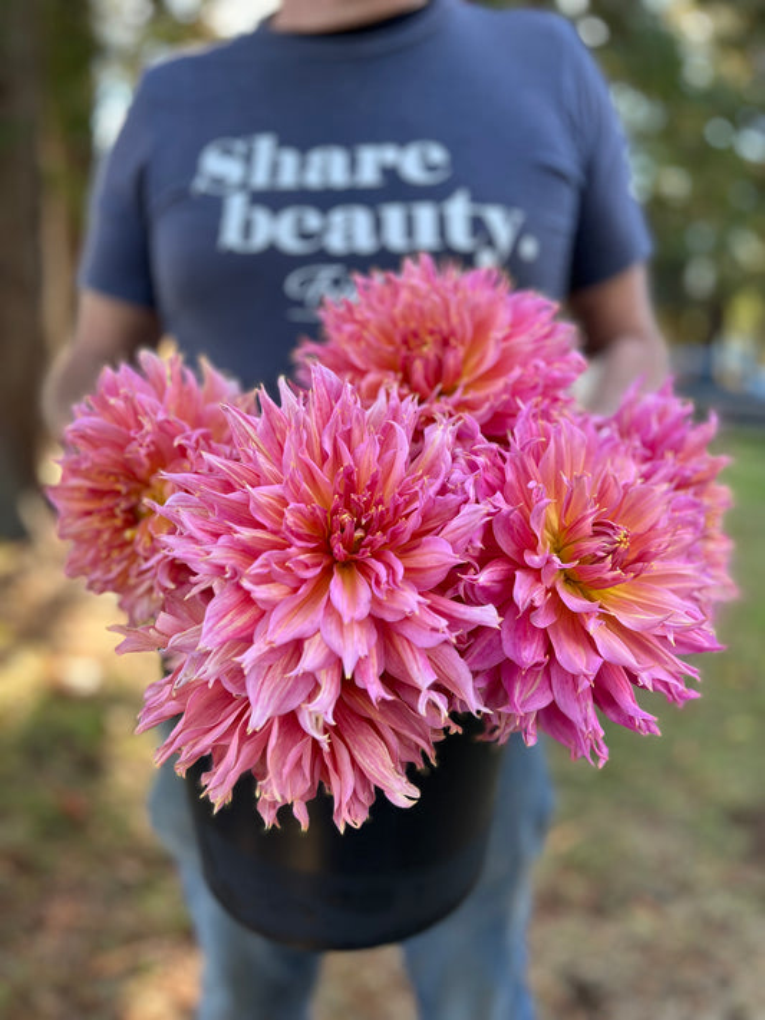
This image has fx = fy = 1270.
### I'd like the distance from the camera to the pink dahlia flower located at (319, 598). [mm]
849 mm.

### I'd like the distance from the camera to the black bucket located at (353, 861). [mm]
1021 mm.

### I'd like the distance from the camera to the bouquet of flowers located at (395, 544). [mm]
864 mm.

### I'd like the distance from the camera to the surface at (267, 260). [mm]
1404 mm.

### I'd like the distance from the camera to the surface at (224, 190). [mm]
1413 mm.

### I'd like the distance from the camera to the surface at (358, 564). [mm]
861 mm.

